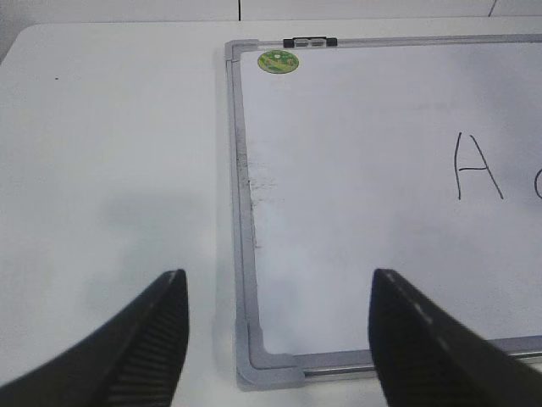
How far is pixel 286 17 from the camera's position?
603 mm

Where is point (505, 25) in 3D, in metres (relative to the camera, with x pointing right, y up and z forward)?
(0.328, 0.230, 0.591)

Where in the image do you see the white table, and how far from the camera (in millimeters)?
(111, 170), 418 millimeters

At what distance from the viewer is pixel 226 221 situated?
1.241 feet

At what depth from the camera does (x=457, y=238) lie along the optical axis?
0.37 metres

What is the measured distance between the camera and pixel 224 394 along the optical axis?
28.5cm

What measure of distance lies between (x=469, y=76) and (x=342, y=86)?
0.16 meters

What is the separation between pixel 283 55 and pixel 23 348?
1.397 ft

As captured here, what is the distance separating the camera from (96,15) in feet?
1.92

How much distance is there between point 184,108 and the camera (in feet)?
1.57

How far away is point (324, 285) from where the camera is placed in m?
0.34

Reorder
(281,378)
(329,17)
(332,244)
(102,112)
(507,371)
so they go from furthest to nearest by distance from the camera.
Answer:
(329,17) → (102,112) → (332,244) → (281,378) → (507,371)

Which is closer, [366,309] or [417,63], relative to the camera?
[366,309]

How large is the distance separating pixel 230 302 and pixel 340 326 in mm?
86

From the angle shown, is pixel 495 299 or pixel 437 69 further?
pixel 437 69

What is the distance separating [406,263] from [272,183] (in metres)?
0.14

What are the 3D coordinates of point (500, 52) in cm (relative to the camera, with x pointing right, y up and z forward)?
(29.7, 17.8, 54.7)

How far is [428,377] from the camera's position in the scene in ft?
0.26
